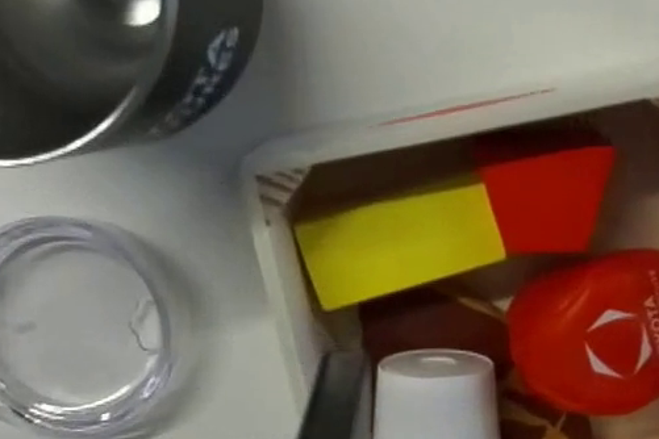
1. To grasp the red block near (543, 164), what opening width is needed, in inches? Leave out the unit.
1.3
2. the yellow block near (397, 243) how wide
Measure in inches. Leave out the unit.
1.1
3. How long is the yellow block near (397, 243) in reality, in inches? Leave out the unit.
2.3
